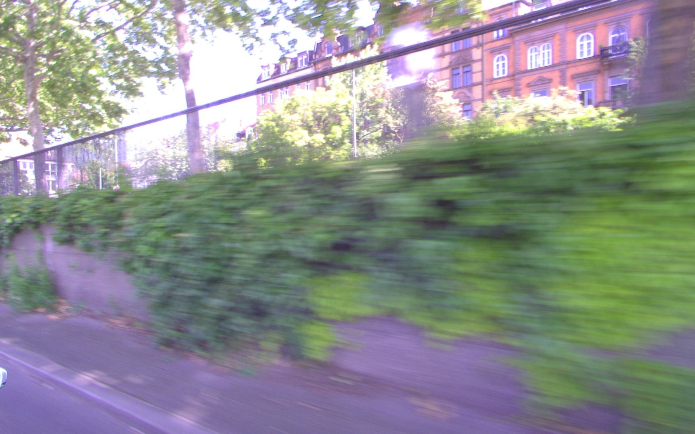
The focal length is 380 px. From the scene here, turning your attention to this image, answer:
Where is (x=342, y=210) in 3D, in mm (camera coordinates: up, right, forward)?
(55, -41, 3199)

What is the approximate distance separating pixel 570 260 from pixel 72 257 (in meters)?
6.88

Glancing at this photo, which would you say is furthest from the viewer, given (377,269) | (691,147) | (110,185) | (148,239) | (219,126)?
(110,185)

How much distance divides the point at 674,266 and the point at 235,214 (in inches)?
125

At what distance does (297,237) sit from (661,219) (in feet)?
7.72

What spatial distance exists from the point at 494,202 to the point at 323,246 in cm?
126

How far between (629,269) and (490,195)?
860mm

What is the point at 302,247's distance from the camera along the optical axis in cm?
308

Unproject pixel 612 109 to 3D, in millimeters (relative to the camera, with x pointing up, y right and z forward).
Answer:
(653, 1670, 2422)

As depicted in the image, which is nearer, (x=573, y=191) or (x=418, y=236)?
(x=573, y=191)

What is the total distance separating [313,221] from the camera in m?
3.09

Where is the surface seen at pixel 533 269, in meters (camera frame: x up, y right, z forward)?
(-0.30, 1.08, 2.23)

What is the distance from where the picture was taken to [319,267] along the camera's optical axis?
11.4ft

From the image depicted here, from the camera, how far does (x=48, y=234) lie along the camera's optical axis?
21.4ft

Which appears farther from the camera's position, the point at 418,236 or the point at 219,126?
the point at 219,126

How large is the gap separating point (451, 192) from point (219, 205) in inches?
78.6

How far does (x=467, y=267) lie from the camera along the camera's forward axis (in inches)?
105

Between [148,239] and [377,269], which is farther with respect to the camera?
[148,239]

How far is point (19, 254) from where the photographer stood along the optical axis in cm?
717

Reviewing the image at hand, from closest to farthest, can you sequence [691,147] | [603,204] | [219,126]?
[691,147]
[603,204]
[219,126]

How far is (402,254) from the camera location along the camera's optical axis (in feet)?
9.44

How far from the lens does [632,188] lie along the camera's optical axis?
2.20 m

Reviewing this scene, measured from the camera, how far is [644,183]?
217 centimetres
